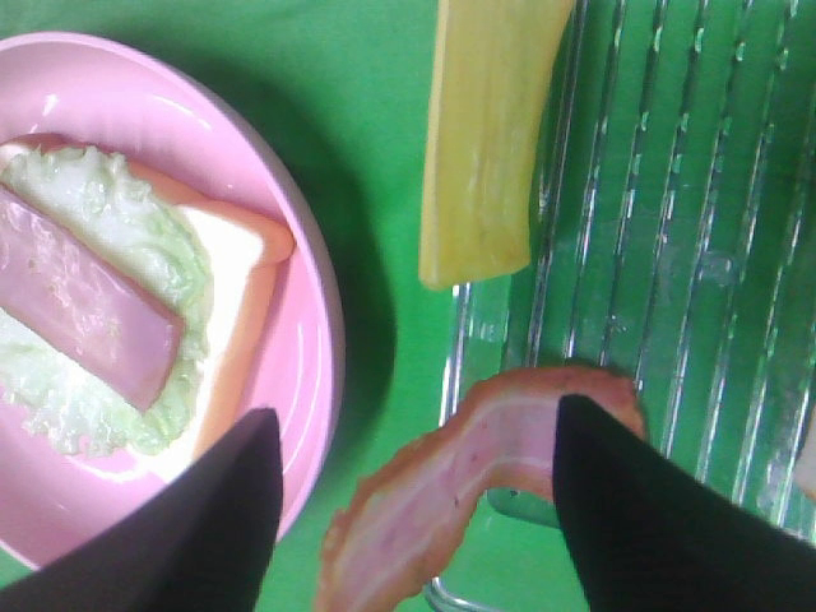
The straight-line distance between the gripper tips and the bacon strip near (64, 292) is 6.6 in.
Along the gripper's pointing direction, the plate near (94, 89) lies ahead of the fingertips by 5.9 in.
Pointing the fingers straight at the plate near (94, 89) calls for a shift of 4.5 in to the left and 2.1 in up.
